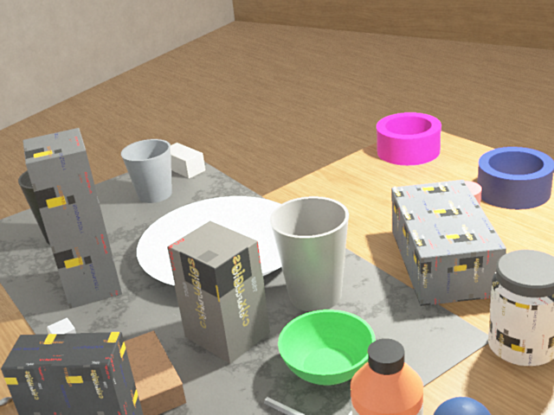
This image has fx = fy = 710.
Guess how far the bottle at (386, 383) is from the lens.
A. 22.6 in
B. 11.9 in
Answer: A
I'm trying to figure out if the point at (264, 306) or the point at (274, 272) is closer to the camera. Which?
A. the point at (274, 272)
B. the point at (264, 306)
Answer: B
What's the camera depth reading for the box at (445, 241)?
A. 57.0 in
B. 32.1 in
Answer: B
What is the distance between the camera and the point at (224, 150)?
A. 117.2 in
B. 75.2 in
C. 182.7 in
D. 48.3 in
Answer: A
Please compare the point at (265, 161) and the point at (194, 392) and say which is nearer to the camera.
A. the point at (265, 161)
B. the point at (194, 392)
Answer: B
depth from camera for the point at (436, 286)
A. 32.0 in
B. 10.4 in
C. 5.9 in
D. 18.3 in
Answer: A
